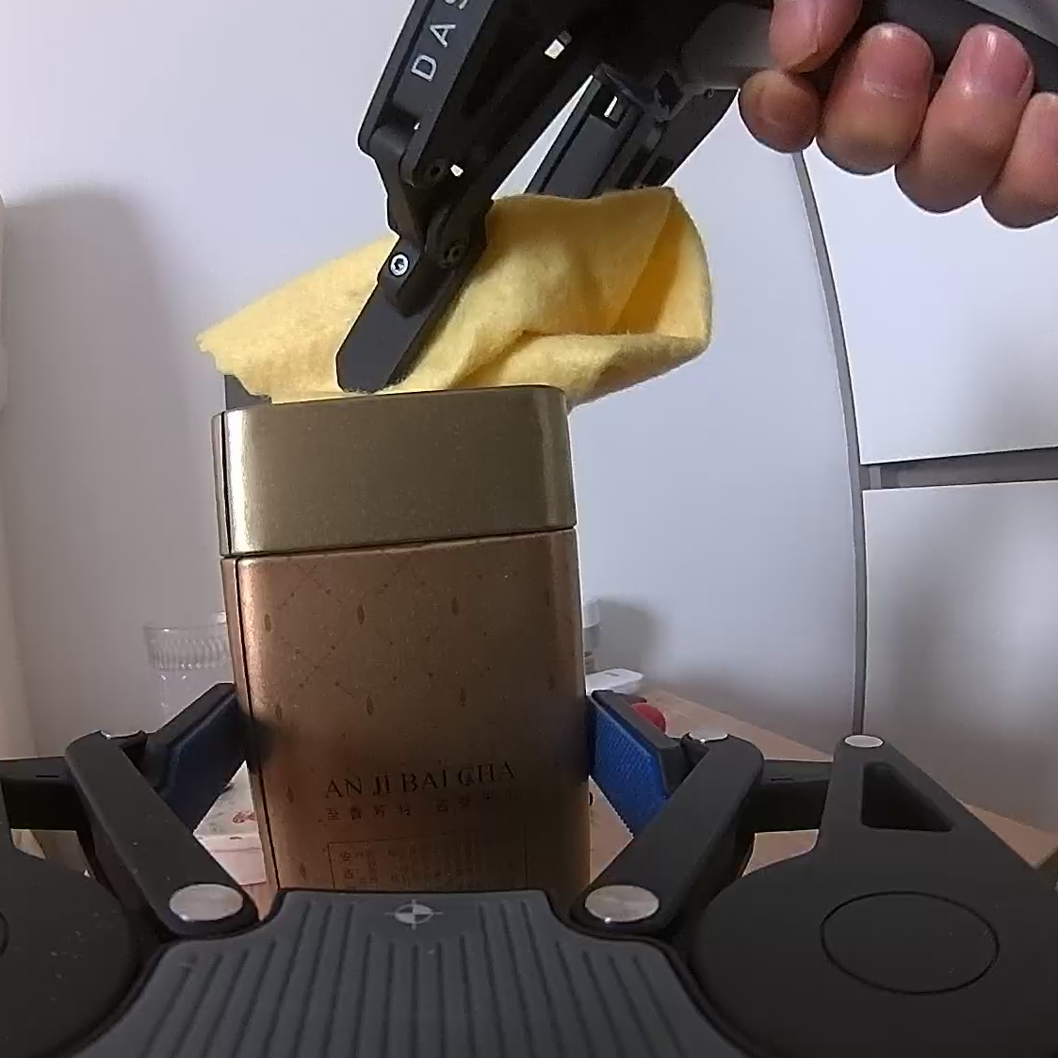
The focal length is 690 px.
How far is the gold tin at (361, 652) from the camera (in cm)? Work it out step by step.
True size: about 6.4 cm
Endpoints: (234, 661), (581, 639)
Apparent size = sqrt((581 - 234)^2 + (661 - 639)^2) = 348 px
Depth = focal length * true size / apparent size = 690 * 6.4 / 348 = 12.7 cm
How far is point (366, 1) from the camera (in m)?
0.508
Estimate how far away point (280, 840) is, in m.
0.123
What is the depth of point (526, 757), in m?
0.122
